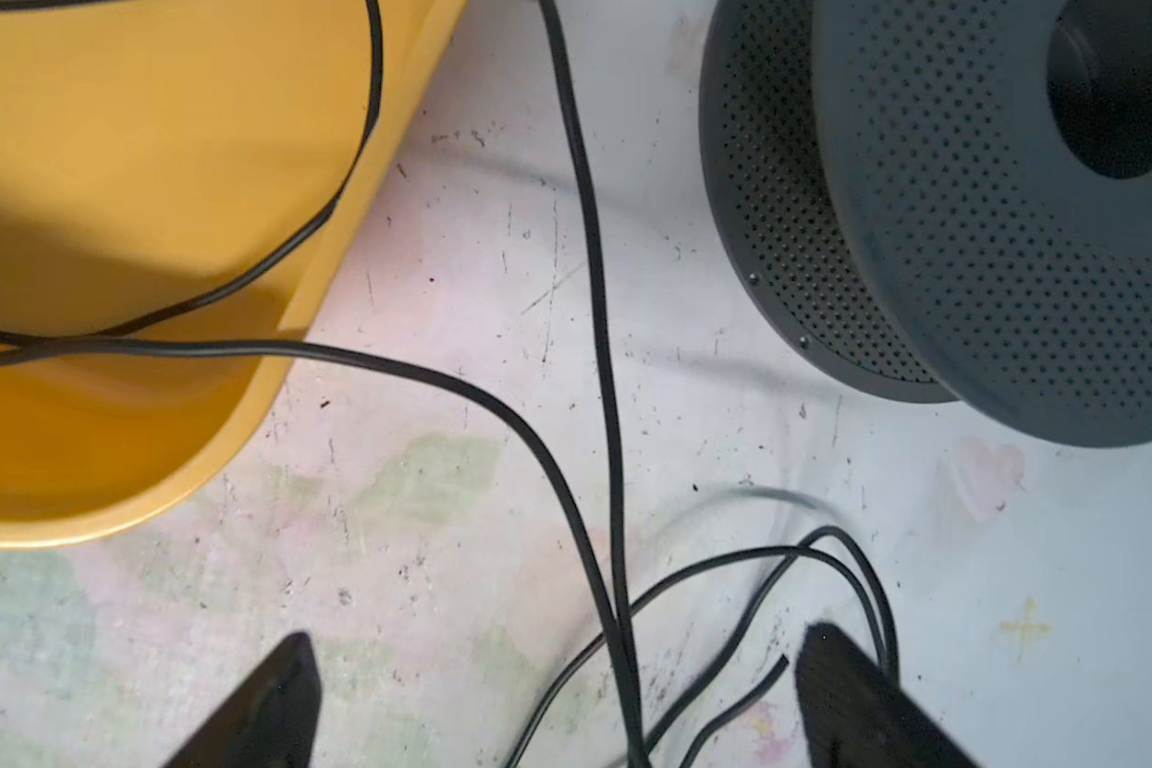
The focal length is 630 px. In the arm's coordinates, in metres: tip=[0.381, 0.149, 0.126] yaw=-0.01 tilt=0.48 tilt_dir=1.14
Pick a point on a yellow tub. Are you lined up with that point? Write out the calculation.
Yellow tub: at (41, 169)
Going straight down, the gripper lands at: (473, 455)
Error right in the picture ~ -0.121 m
Error up in the picture ~ 0.085 m
Picture right, in the arm's axes = (cos(yaw), sin(yaw)) = (cos(-0.01), sin(-0.01)) = (1.000, -0.010)
Picture up, in the arm's axes = (-sin(yaw), cos(yaw)) = (0.010, 1.000)
Move = error right * picture right + error up * picture up = -0.121 * (1.000, -0.010) + 0.085 * (0.010, 1.000) = (-0.120, 0.086) m
Goal = tip + move = (0.381, 0.149) + (-0.120, 0.086) = (0.261, 0.235) m
Length of the move = sqrt((-0.120)**2 + 0.086**2) = 0.148 m
Lined up (within 0.02 m)? 0.148 >= 0.02, so no
